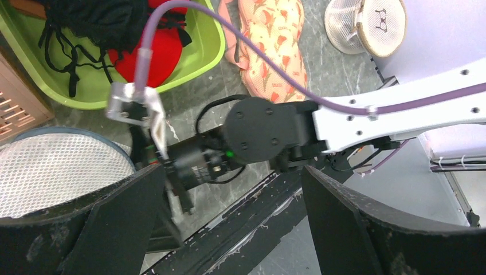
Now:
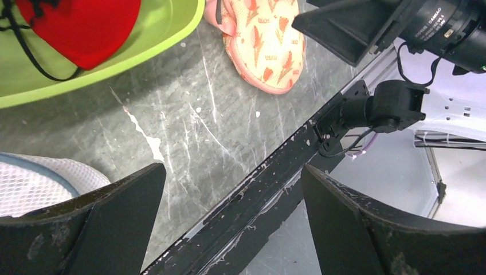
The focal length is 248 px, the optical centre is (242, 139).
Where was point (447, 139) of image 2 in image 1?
[462, 162]
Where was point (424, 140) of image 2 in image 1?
[440, 164]
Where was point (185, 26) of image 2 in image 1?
[211, 61]
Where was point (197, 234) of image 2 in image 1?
[217, 226]
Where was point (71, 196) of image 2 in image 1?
[130, 167]
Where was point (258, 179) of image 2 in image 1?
[270, 185]
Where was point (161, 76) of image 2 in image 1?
[193, 99]
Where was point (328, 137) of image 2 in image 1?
[334, 154]
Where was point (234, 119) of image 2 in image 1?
hidden
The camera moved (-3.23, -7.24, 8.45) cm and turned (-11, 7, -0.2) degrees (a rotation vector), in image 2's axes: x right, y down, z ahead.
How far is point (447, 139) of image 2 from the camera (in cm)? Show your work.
Match in image 1: (462, 162)
Lens distortion: small
Without the rotation = (462, 162) rotated by (11, -7, 0.2) degrees = (413, 115)
Parallax in x = 413 - 447 = -34 px
Pixels from centre = 413 - 242 = 171 px
Depth = (focal length * move right - pixels from centre * move ahead) / parallax = (248 * (-3.23) - 171 * 8.45) / (-34) = (-801.04 - 1444.95) / (-34) = -2245.99 / (-34) = 66.1 cm
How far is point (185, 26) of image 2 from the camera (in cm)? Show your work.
Match in image 1: (211, 61)
Lens distortion: small
Without the rotation = (211, 61) rotated by (11, -7, 0.2) degrees = (176, 2)
Parallax in y = 2 - 26 = -24 px
Pixels from centre = 2 - 139 = -137 px
Depth = (focal length * move down - pixels from centre * move ahead) / parallax = (248 * (-7.24) - (-137) * 8.45) / (-24) = (-1795.52 - (-1157.65)) / (-24) = -637.87 / (-24) = 26.6 cm
